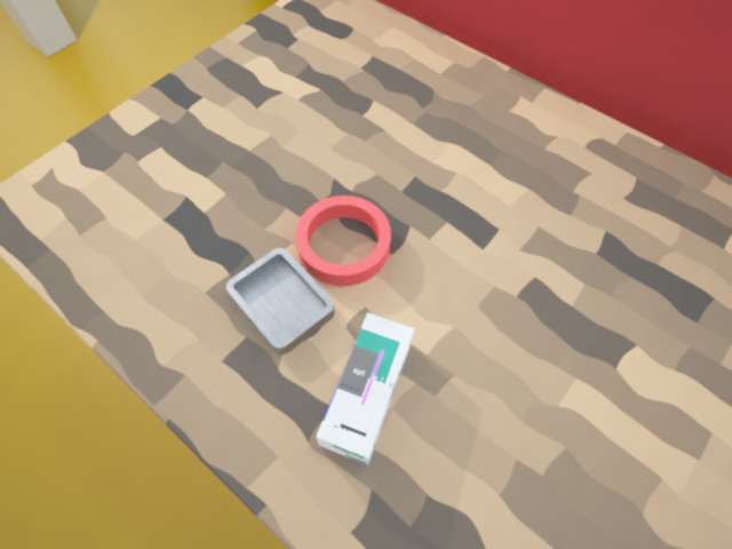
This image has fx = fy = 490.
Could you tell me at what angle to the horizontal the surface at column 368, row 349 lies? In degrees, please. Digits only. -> 0
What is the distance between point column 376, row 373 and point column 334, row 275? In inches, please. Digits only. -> 5
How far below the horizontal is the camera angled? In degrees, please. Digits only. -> 61
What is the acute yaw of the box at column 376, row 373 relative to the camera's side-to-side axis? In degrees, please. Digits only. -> 69
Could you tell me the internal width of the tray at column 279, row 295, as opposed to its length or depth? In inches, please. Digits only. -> 2
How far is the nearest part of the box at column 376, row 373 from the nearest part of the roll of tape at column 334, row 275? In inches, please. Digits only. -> 2
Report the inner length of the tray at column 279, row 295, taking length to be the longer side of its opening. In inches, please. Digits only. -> 3
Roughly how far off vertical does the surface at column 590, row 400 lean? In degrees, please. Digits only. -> 90
